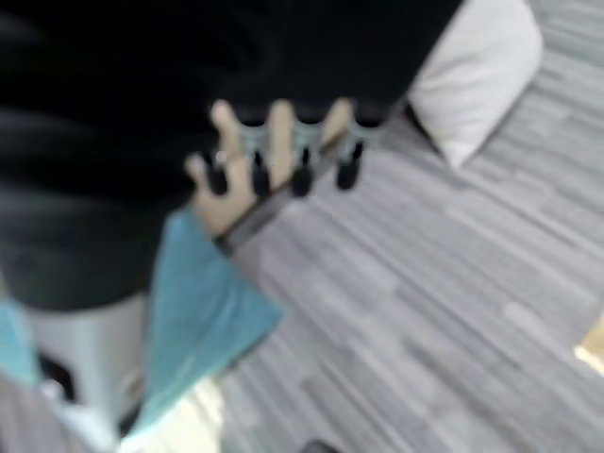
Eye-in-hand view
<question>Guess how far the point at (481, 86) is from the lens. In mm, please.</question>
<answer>Around 591 millimetres.</answer>
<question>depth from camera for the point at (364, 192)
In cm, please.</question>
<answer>Around 69 centimetres.</answer>
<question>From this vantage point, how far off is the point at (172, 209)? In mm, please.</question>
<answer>Around 71 millimetres.</answer>
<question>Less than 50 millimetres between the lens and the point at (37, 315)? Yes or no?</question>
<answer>No.</answer>
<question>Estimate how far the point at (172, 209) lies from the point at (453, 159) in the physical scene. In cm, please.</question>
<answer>Around 73 centimetres.</answer>
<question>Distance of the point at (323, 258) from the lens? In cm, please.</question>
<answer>Around 64 centimetres.</answer>
